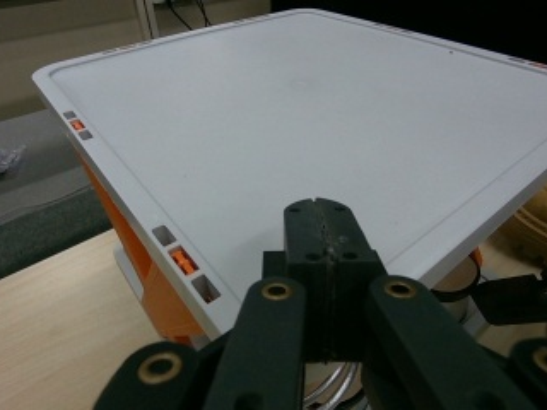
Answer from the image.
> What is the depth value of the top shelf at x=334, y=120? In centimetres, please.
17.9 cm
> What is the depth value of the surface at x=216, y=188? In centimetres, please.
12.9 cm
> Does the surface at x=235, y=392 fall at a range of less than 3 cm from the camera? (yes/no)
no
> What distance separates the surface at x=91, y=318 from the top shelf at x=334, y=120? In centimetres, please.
24.5 cm
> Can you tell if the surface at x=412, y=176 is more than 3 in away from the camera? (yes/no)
yes
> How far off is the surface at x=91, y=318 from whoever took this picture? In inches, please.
11.6 in
